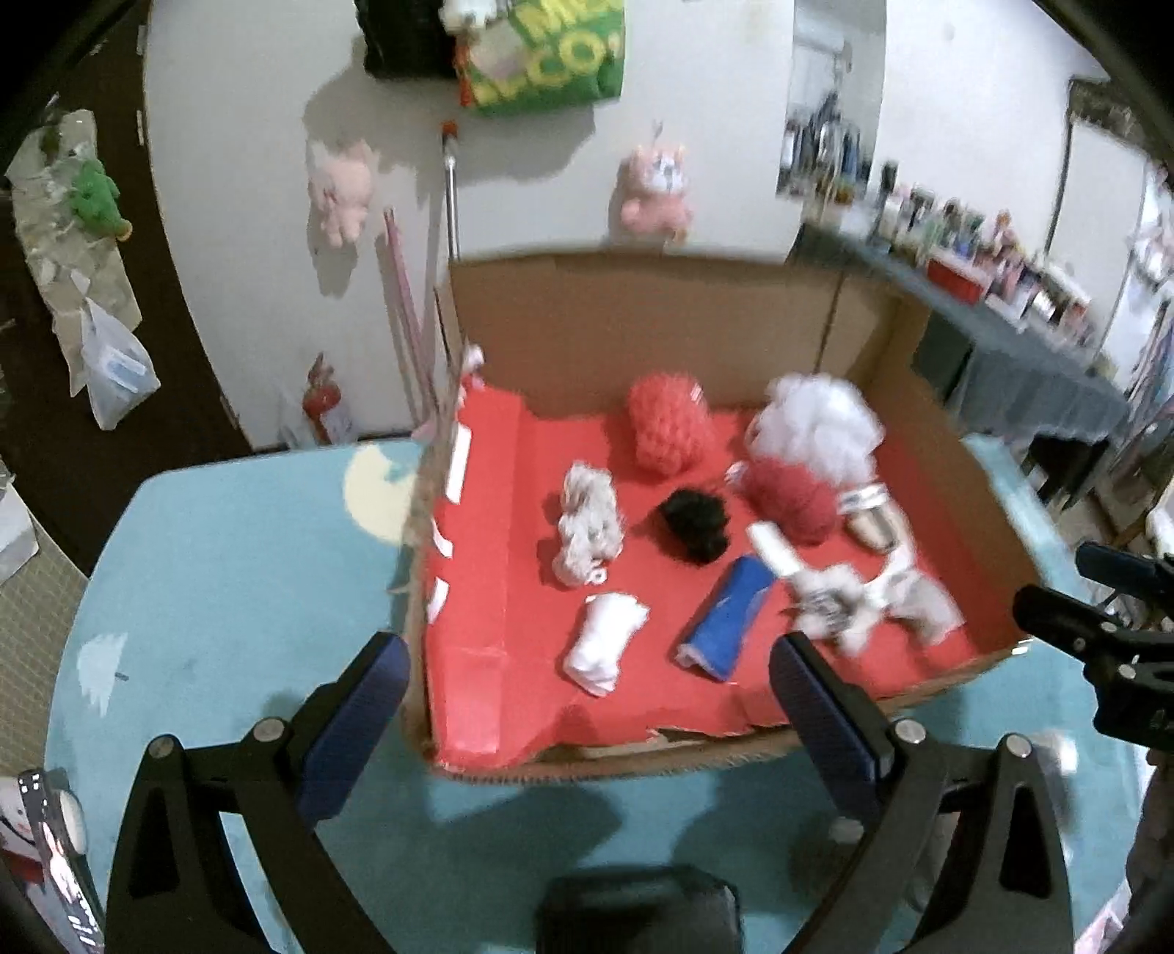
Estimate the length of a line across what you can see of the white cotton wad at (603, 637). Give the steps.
Physical size: about 5.0 cm
Opposite edges: (581, 686), (624, 593)
Size in the image = sqrt((624 - 581)^2 + (686 - 593)^2) = 102 px
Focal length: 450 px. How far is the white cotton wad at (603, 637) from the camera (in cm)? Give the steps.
Depth = focal length * physical size / size in the image = 450 * 5.0 / 102 = 22.1 cm
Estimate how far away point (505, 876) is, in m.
0.150
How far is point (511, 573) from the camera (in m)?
0.245
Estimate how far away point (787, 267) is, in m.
0.259
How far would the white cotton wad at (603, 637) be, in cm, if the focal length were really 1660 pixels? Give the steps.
Depth = focal length * physical size / size in the image = 1660 * 5.0 / 102 = 81.4 cm
